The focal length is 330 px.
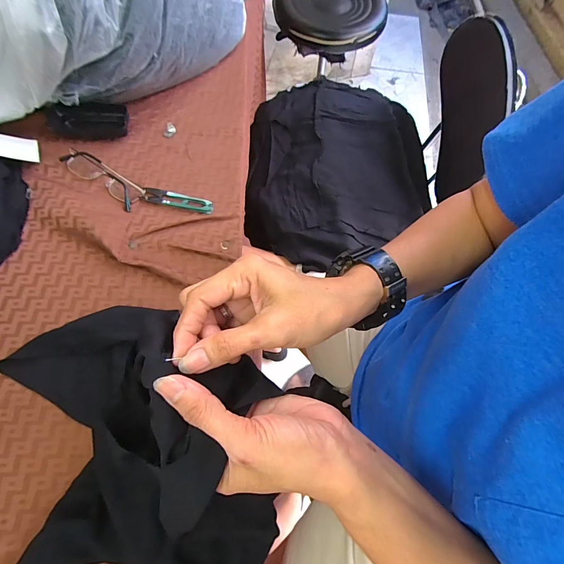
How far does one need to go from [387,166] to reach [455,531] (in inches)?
21.55

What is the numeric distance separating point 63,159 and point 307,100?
1.496ft

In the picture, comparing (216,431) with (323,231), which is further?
(323,231)

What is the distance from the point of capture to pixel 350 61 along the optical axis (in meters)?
1.409

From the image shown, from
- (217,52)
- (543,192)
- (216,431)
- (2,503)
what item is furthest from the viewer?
(217,52)

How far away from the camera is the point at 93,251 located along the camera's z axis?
1.389 feet

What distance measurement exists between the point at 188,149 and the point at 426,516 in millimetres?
514

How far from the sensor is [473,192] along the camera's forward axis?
1.080 feet

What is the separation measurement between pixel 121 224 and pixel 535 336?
448 millimetres

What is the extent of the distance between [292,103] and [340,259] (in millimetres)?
512

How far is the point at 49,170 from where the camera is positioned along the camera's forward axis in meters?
0.469

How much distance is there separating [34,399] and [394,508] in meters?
0.369

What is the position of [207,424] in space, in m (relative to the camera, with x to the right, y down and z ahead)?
(-0.043, 0.083, 0.191)

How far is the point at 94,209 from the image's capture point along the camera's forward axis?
434 millimetres

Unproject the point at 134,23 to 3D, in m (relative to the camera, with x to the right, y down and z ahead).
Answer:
(-0.176, -0.309, 0.392)

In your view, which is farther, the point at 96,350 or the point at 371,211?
the point at 371,211

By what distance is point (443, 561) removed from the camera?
203mm

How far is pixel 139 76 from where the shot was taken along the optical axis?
46.0 centimetres

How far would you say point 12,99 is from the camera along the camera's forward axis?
1.339 feet

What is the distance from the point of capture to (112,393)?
0.349m

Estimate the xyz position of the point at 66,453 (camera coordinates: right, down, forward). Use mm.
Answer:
(-220, 175, 336)

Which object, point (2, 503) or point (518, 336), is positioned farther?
point (2, 503)

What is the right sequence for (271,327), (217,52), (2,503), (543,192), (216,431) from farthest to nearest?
(217,52)
(2,503)
(543,192)
(271,327)
(216,431)
